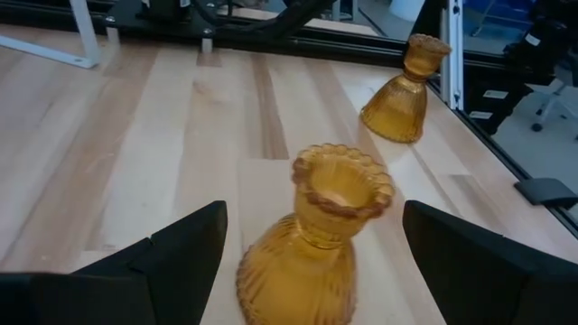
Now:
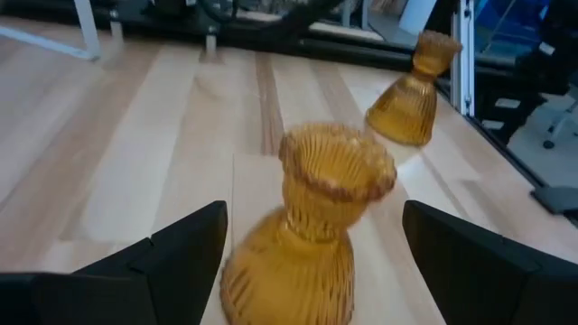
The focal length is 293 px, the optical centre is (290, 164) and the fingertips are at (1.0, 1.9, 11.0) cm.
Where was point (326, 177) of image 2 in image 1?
[332, 194]
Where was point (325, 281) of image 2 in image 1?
[332, 280]
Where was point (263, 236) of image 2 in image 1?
[276, 241]
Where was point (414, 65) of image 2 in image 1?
[405, 67]
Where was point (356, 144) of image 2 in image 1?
[358, 164]
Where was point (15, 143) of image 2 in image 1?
[31, 157]
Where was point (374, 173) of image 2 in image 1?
[375, 191]
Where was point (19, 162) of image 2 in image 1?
[37, 176]
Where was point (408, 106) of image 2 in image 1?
[401, 105]
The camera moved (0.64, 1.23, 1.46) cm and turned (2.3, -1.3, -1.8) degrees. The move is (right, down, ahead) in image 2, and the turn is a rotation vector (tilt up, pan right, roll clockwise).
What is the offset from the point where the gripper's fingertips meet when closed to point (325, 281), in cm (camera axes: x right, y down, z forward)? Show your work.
Match in image 1: (332, 280)
Lens distortion: small
With the camera's turn undone = (332, 280) rotated by (-2.3, 1.3, 1.8) degrees = (336, 296)
Parallax in y = 296 − 281 = 15 px
Pixels from centre = 296 − 164 = 132 px
Depth = (focal length × move down − pixels from centre × move ahead) / parallax = (293 × 1.23 − 132 × 1.46) / 15 = (360.39 − 192.72) / 15 = 167.67 / 15 = 11.2 cm
Right of the camera = (x − centre x) × depth / focal length = (325 − 290) × 11.2 / 293 = 1.3 cm
Down from the camera = (y − centre y) × depth / focal length = (281 − 164) × 11.2 / 293 = 4.5 cm
From the fingertips = (right, down, depth) − fingertips = (1.3, 4.5, 11.2) − (1.0, 1.9, 11.0) = (0.3, 2.6, 0.2) cm
If I closed now, would that point be between the fingertips? no
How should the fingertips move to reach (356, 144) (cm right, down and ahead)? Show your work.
Match in image 1: (358, 164)
Lens distortion: small
With the camera's turn undone = (358, 164) rotated by (-2.3, 1.3, 1.8) degrees = (365, 178)
Parallax in y = 178 − 144 = 34 px
Pixels from centre = 178 − 164 = 14 px
Depth = (focal length × move down − pixels from centre × move ahead) / parallax = (293 × 1.23 − 14 × 1.46) / 34 = (360.39 − 20.44) / 34 = 339.95 / 34 = 10.0 cm
Right of the camera = (x − centre x) × depth / focal length = (356 − 290) × 10.0 / 293 = 2.3 cm
Down from the camera = (y − centre y) × depth / focal length = (144 − 164) × 10.0 / 293 = -0.7 cm
From the fingertips = (right, down, depth) − fingertips = (2.3, -0.7, 10.0) − (1.0, 1.9, 11.0) = (1.3, -2.6, -1.0) cm
If I closed now, would that point be between the fingertips? no
